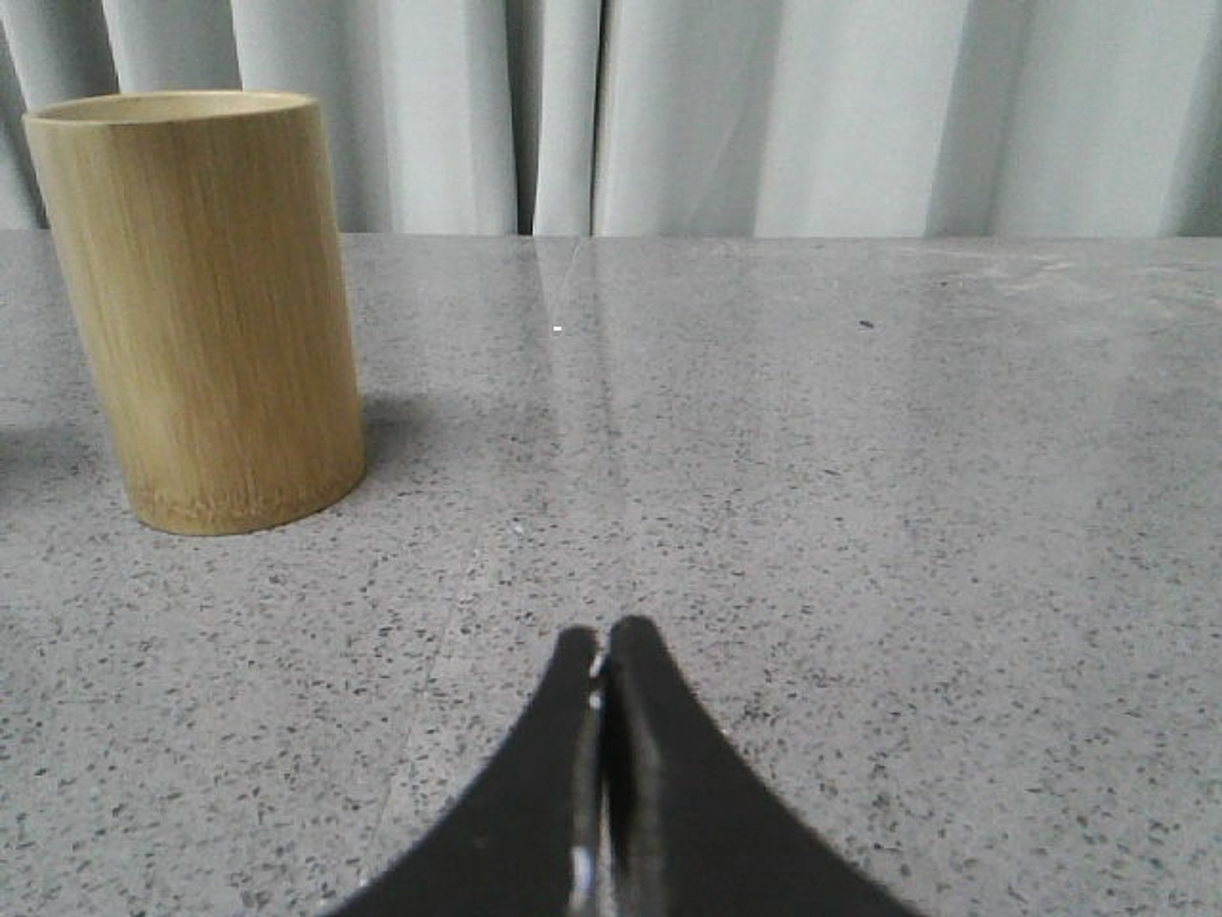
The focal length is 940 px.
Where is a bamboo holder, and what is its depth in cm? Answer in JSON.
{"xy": [201, 308], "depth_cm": 27.0}
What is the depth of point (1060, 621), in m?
0.263
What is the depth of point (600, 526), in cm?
31.0
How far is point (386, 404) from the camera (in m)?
0.402
